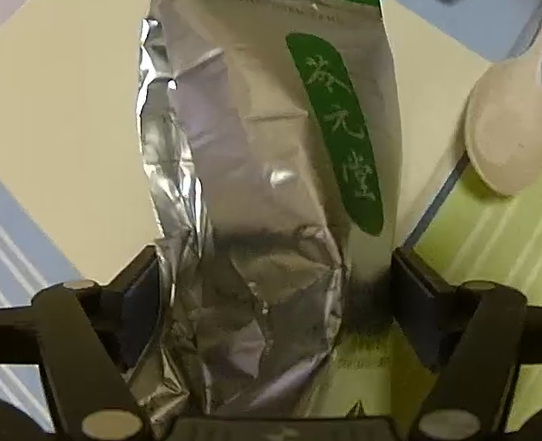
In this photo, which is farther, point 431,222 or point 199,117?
point 431,222

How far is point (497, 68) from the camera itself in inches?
7.28

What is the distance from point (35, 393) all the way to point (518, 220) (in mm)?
159

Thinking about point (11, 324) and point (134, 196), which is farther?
point (134, 196)

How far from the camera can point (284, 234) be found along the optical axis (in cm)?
12.5

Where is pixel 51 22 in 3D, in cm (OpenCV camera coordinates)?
(-8.5, -7.3, 19.9)

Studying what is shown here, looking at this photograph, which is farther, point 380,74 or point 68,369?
point 380,74

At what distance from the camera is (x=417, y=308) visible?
0.399 ft

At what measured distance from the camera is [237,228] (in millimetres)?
126

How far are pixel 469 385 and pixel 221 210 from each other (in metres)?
0.071

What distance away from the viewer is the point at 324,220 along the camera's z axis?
0.415 ft

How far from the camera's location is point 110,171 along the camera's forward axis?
18.2cm

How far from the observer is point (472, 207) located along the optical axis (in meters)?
0.175

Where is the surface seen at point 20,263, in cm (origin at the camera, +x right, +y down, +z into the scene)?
(-8.0, 1.6, 17.5)

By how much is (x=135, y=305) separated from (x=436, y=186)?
0.103 meters

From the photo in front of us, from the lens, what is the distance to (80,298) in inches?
4.11

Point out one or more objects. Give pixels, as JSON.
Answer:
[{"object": "foil pouch", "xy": [263, 121]}]

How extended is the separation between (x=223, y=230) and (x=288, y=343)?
0.028 metres
